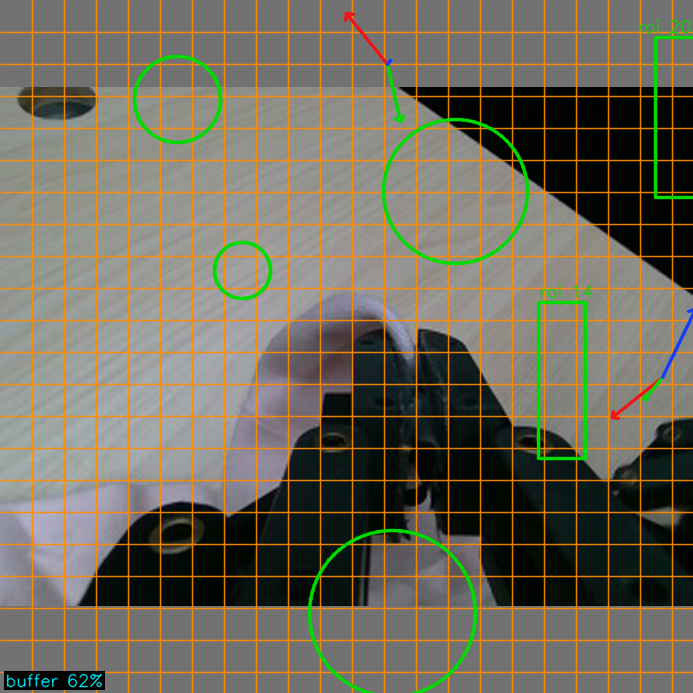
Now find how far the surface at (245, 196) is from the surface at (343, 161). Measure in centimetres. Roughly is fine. 8
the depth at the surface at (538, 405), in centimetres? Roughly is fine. 27
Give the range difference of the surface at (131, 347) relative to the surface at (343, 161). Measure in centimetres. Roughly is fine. -11
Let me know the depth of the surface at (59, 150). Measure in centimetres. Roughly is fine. 32
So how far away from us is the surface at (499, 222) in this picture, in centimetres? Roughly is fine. 35
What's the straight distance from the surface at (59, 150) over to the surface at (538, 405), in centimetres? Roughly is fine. 35
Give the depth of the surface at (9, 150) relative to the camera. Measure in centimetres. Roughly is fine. 31
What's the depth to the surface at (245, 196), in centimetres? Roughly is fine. 32
